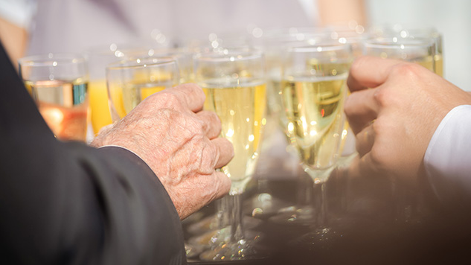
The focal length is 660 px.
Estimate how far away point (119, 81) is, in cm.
54.9
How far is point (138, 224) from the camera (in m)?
0.382
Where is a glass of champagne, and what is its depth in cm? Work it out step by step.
Pixel: (238, 126)
Opposite edges: (234, 49), (238, 259)
Size in pixels = √((238 − 234)² + (259 − 49)²) = 210 px
Physical size ≈ 17.5 cm
Depth = focal length × physical size ÷ size in pixels = 660 × 17.5 ÷ 210 = 55.0 cm
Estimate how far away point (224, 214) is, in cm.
54.8
